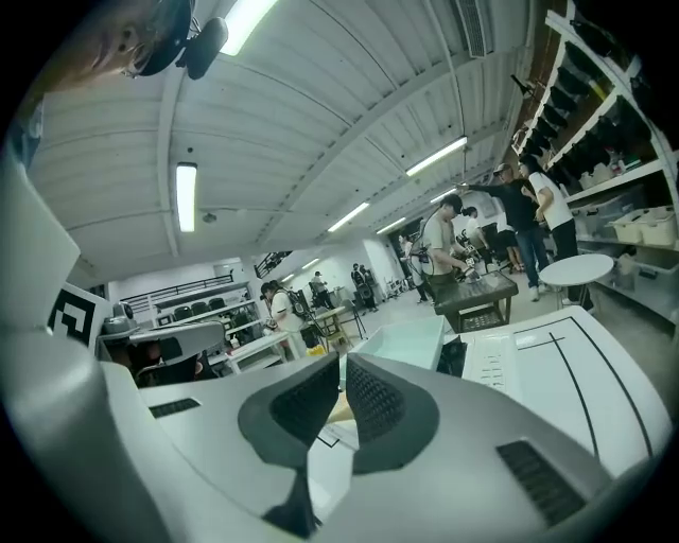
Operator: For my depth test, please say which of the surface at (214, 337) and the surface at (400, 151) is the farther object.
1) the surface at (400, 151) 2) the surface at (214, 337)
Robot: 1)
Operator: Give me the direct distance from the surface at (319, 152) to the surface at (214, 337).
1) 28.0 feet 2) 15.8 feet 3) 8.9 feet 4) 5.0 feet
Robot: 3)
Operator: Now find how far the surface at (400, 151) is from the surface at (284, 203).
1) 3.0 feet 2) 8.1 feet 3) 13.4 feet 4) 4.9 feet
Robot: 2)
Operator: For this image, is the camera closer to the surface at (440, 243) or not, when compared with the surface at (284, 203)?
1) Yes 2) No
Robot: 1)
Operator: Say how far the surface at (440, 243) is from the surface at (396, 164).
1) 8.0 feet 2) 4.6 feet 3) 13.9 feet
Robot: 1)
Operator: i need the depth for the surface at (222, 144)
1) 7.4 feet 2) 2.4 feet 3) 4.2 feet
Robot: 3)
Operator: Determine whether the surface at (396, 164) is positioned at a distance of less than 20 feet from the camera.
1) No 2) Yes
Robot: 2)
